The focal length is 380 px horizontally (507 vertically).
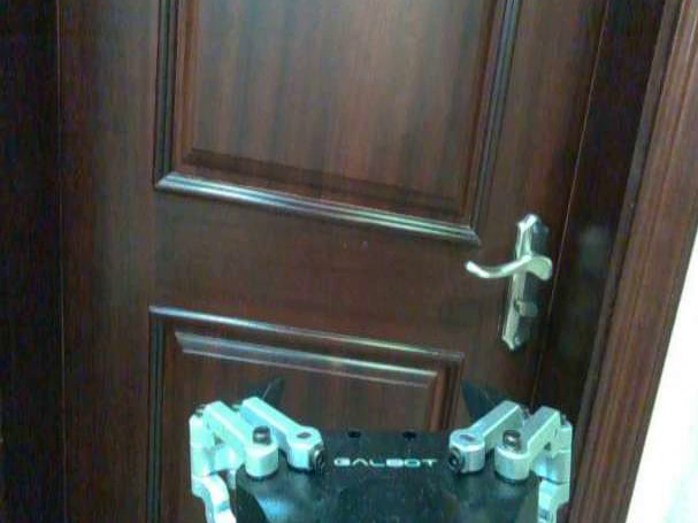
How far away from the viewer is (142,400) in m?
0.568

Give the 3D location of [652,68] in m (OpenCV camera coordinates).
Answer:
(0.346, -0.165, 0.425)

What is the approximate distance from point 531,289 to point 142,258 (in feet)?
1.830

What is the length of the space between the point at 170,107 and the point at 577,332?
1.937ft

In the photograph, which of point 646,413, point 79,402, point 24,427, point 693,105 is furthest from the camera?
point 79,402

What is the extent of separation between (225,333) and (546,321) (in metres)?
0.477

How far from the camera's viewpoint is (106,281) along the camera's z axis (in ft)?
1.757

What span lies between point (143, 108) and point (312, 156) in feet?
0.740

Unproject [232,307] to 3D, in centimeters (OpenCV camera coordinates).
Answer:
(-16.8, 5.0, 54.8)

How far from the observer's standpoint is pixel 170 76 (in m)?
0.495

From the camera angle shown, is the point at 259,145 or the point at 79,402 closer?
the point at 259,145

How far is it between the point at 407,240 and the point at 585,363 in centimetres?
26.3

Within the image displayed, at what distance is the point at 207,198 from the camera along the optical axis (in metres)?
0.521

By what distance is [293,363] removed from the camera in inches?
22.30

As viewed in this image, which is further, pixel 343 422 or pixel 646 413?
pixel 343 422

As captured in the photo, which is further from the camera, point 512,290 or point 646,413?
point 512,290

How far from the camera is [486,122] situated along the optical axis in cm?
51.9

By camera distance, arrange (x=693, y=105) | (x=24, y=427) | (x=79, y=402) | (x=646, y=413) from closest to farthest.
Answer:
(x=693, y=105)
(x=646, y=413)
(x=24, y=427)
(x=79, y=402)

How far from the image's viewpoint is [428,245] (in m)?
0.543

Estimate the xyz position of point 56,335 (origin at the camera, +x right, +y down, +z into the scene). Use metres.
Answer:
(-0.409, 0.077, 0.532)

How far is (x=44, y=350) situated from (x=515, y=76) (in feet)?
2.289

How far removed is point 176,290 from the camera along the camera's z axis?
542 millimetres

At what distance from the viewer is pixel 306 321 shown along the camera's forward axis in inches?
21.87
